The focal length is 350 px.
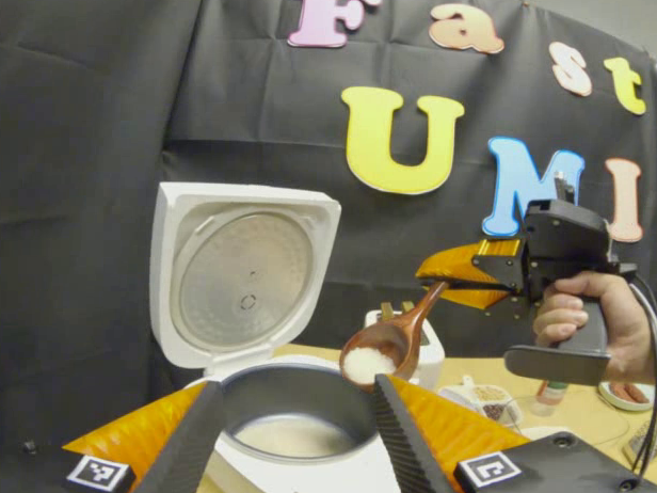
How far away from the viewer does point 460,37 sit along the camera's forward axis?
0.843 meters

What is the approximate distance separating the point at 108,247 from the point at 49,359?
35.3 centimetres

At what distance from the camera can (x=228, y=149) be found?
0.907 m

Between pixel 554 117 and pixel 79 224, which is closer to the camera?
pixel 79 224

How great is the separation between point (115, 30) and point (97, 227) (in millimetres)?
602

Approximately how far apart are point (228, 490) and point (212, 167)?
887mm

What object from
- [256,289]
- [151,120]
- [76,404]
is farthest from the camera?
[151,120]

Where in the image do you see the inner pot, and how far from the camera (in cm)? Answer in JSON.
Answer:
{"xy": [295, 398], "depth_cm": 47.3}

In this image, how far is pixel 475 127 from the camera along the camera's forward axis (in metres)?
0.879

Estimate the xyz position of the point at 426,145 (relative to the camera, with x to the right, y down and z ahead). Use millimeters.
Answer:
(282, -321, 902)

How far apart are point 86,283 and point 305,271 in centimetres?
56.1

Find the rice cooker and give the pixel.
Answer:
[301, 487]

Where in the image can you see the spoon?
(387,345)

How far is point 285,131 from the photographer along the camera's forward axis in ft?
2.959

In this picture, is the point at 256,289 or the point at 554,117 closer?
the point at 256,289

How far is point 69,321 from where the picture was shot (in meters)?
0.601

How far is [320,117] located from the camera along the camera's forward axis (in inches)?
35.31

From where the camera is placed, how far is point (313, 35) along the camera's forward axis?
34.51 inches

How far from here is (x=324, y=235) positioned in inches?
18.78

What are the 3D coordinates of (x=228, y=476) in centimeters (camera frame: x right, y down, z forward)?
(-9.1, 26.2, 25.5)
